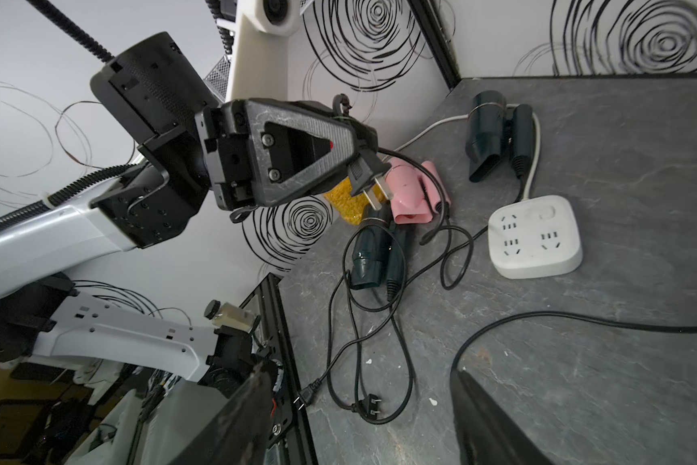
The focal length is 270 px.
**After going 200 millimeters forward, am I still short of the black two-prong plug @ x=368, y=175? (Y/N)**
N

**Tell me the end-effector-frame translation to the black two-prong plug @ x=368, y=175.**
3 millimeters to the right, 45 millimeters up, 91 millimeters forward

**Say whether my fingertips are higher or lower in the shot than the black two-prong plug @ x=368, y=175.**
lower

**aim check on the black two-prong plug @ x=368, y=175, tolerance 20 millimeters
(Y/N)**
N

